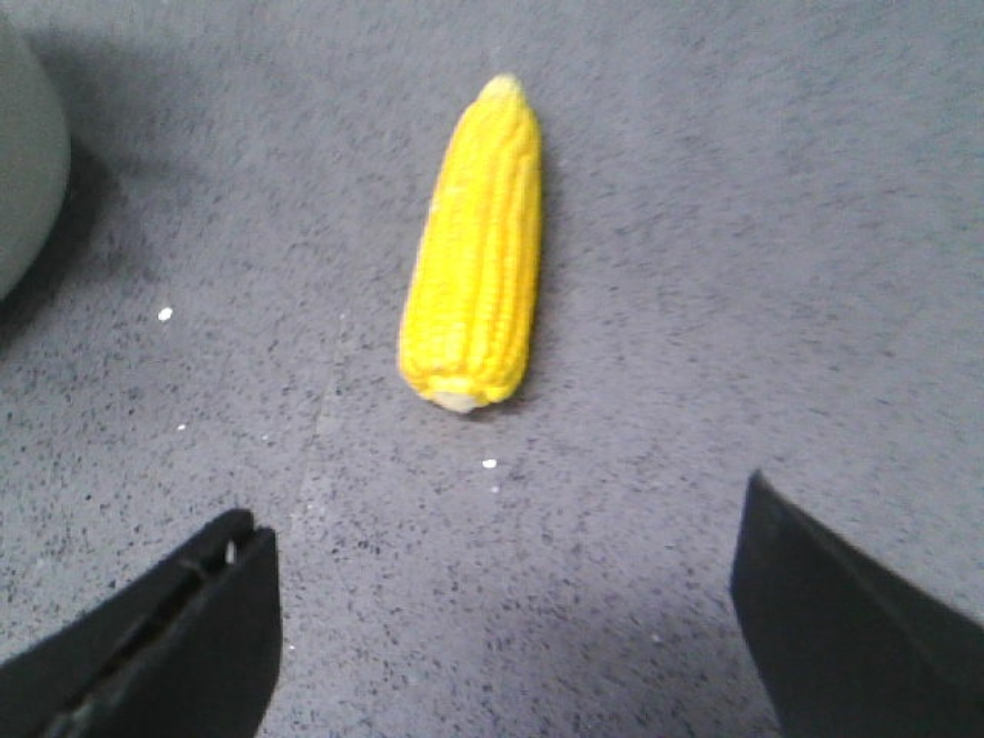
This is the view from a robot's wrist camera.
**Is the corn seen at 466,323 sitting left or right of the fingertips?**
left

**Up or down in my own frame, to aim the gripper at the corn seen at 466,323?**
down

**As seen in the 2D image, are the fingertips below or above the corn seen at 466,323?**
below

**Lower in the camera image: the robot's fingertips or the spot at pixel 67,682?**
the spot at pixel 67,682

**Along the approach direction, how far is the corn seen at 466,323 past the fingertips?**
17.5cm

